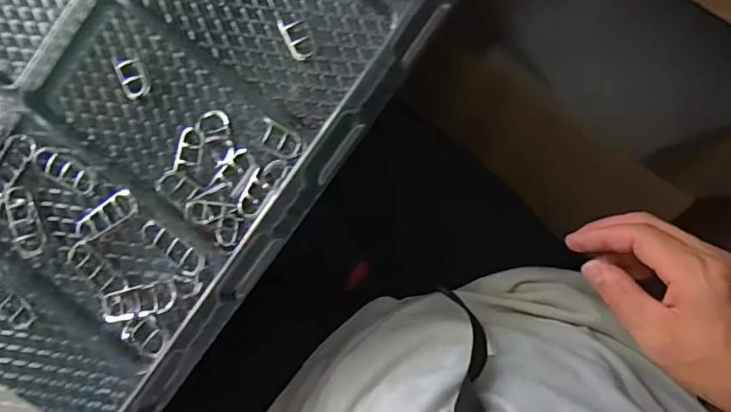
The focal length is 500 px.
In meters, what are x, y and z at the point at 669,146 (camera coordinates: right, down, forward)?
(0.499, -0.097, 0.813)

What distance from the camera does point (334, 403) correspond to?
0.38 metres

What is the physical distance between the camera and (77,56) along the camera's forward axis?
1.248 feet

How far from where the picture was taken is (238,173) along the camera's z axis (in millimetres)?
360

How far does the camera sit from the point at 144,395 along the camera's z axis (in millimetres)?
344

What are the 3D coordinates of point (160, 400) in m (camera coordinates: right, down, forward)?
(-0.147, 0.139, 0.357)

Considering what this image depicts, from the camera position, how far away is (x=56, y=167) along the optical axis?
0.37 m

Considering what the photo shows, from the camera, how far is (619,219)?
346 mm

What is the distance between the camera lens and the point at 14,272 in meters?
0.38

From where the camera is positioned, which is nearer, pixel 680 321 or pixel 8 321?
pixel 680 321

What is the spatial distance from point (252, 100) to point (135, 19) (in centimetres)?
11.2

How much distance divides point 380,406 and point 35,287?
0.28 m

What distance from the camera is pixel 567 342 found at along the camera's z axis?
0.39 m

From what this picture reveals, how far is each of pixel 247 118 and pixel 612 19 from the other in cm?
73.9

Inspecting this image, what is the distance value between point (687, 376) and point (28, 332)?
454 mm

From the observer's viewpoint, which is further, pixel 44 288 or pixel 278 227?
pixel 44 288

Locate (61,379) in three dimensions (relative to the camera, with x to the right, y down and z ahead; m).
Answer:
(-0.232, 0.132, 0.378)

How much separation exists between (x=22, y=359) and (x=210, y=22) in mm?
295

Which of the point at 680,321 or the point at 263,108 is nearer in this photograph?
the point at 680,321

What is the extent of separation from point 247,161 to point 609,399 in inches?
11.80

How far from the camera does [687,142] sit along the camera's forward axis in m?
0.79
